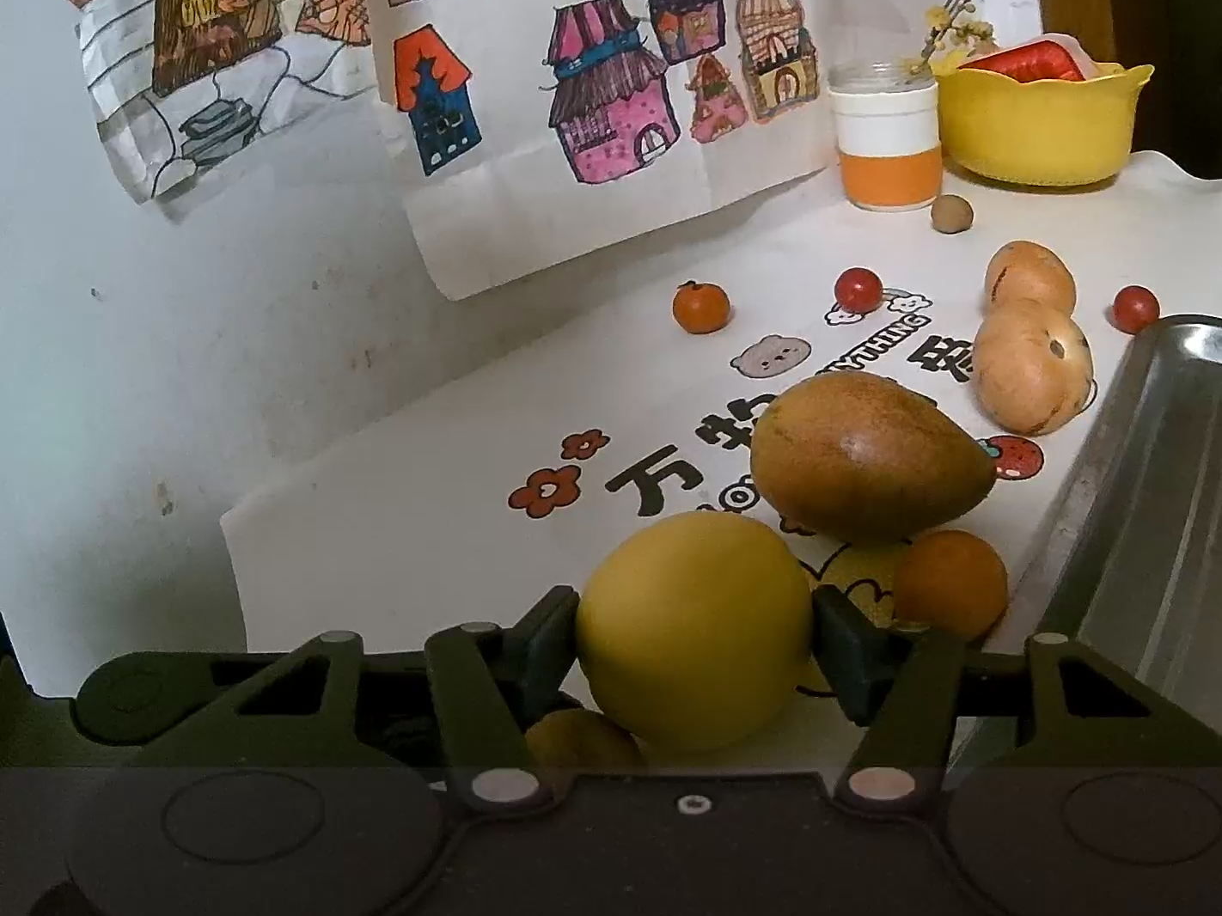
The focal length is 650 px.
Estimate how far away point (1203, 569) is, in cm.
15.1
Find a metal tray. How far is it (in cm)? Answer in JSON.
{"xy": [1210, 541], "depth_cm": 15.8}
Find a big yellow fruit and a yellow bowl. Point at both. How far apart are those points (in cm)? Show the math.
Big yellow fruit: at (694, 619), depth ~ 11.2 cm
Yellow bowl: at (1038, 134), depth ~ 38.0 cm
Offset across the image ~ 35.9 cm
Depth offset = 38.0 - 11.2 = 26.8 cm
Distance = sqrt(offset across the image**2 + depth offset**2) = sqrt(35.9**2 + 26.8**2) = 44.8 cm
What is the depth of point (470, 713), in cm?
6.8
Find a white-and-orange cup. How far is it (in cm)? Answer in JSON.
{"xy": [881, 103], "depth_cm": 38.5}
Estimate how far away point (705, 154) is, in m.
0.38
